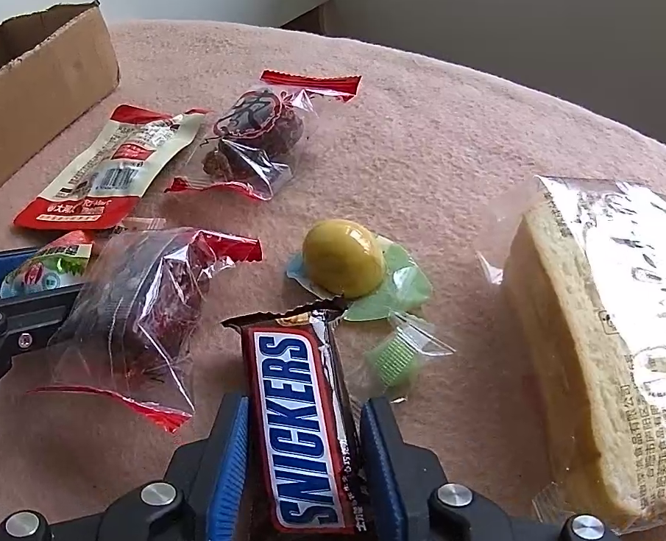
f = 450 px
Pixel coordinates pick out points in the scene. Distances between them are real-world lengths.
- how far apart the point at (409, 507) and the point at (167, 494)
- Close to 0.045 m.
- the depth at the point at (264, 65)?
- Somewhere near 0.267 m.
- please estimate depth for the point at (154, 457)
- I'd say 0.120 m.
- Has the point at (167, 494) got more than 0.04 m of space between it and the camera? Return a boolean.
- True
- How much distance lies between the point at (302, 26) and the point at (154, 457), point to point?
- About 0.787 m, straight-line.
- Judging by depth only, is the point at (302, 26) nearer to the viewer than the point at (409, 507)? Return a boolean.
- False
